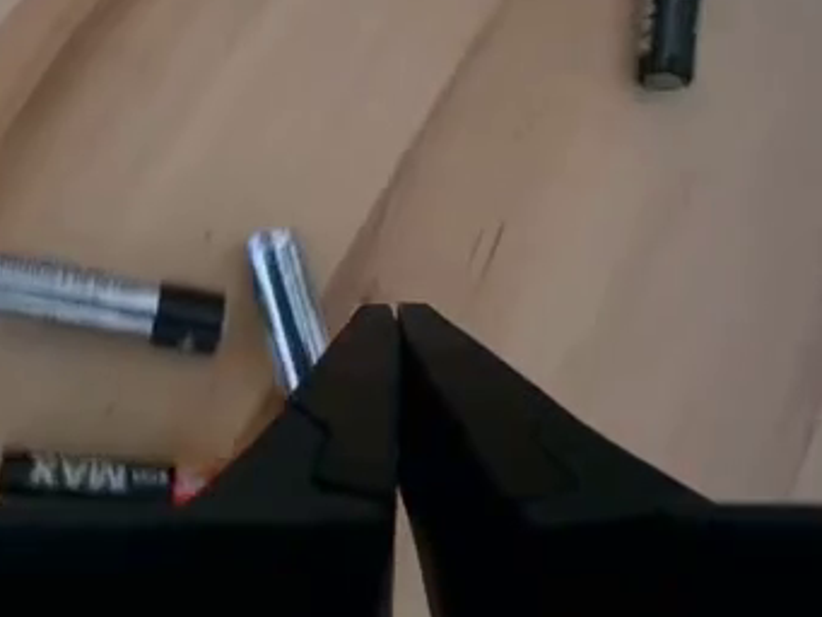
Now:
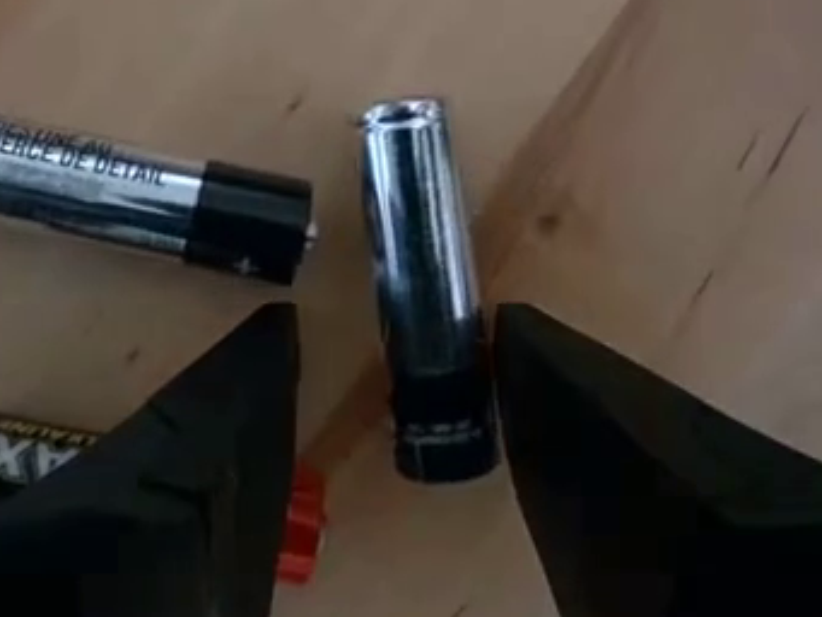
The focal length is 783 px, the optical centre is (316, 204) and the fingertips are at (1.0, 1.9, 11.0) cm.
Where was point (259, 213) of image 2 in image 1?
[194, 315]
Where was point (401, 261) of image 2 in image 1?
[282, 329]
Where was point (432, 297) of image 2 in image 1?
[300, 348]
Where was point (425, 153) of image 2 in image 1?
[286, 263]
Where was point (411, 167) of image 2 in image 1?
[278, 273]
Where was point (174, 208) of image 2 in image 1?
[145, 310]
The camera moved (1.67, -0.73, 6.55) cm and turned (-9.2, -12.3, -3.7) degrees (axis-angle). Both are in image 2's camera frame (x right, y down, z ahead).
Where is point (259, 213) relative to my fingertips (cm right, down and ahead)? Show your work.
Match in image 1: (194, 315)
Lens distortion: small
With the camera's turn undone = (194, 315) rotated by (9.2, 12.3, 3.7) degrees = (361, 185)
Disparity in x = 361 - 259 = 102 px
Pixels from centre = 361 - 316 = 45 px
Depth = (focal length * move right - pixels from centre * move ahead) / disparity = (783 * 1.67 - 45 * 6.55) / 102 = (1307.61 - 294.75) / 102 = 1012.86 / 102 = 9.9 cm
Right of the camera = (x - centre x) * depth / focal length = (259 - 316) * 9.9 / 783 = -0.7 cm
Down from the camera = (y - centre y) * depth / focal length = (213 - 204) * 9.9 / 783 = 0.1 cm
Offset = (right, down, depth) - fingertips = (-0.7, 0.1, 9.9) - (1.0, 1.9, 11.0) = (-1.7, -1.8, -1.1) cm
Between the fingers? no
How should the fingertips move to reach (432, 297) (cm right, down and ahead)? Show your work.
Match in image 1: (300, 348)
Lens distortion: small
With the camera's turn undone = (300, 348) rotated by (9.2, 12.3, 3.7) degrees = (464, 226)
Disparity in y = 226 - 297 = -71 px
Pixels from centre = 226 - 204 = 22 px
Depth = (focal length * move down - pixels from centre * move ahead) / disparity = (783 * (-0.73) - 22 * 6.55) / (-71) = (-571.59 - 144.1) / (-71) = -715.69 / (-71) = 10.1 cm
Right of the camera = (x - centre x) * depth / focal length = (432 - 316) * 10.1 / 783 = 1.5 cm
Down from the camera = (y - centre y) * depth / focal length = (297 - 204) * 10.1 / 783 = 1.2 cm
Offset = (right, down, depth) - fingertips = (1.5, 1.2, 10.1) - (1.0, 1.9, 11.0) = (0.5, -0.7, -0.9) cm
Between the fingers? yes
